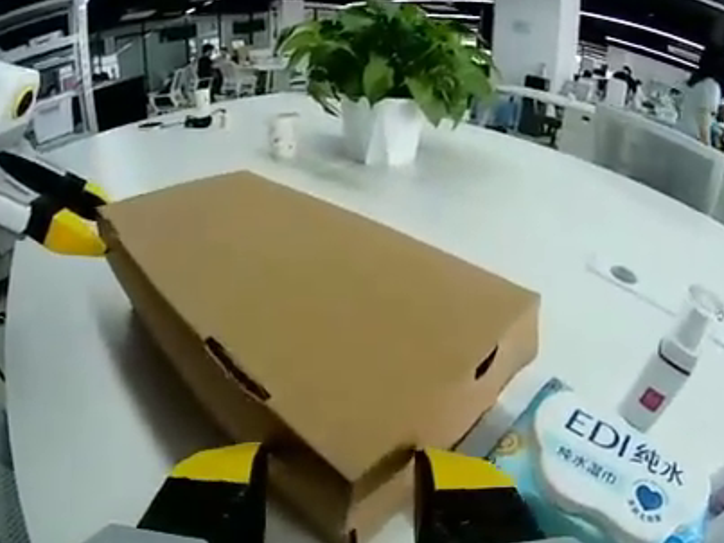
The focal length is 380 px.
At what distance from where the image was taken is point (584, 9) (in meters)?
4.292

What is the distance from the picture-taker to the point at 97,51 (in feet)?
14.366

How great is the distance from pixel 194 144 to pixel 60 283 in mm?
589

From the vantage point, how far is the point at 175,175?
24.75 inches

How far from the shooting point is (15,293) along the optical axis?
310 mm

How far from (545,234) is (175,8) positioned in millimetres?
7132

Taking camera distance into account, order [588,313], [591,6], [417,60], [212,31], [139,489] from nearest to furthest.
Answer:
[139,489] < [588,313] < [417,60] < [591,6] < [212,31]

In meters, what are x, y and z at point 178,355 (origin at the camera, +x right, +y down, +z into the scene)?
(-0.084, 0.039, 0.158)

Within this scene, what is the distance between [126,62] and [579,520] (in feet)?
23.457

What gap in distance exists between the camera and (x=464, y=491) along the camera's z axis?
81 mm

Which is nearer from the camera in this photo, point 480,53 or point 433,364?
point 433,364

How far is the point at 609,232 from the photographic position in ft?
1.619

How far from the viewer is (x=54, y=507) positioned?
14.1 cm

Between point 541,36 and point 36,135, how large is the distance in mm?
5633

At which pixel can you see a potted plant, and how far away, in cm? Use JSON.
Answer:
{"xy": [381, 80], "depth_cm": 49.1}

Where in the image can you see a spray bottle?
(665, 358)

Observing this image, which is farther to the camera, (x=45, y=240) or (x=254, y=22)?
(x=254, y=22)

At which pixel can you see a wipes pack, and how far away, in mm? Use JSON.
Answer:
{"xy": [611, 475], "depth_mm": 123}

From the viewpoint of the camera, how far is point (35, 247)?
1.322 ft

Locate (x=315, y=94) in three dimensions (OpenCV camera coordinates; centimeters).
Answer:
(-8.9, -35.3, 69.5)
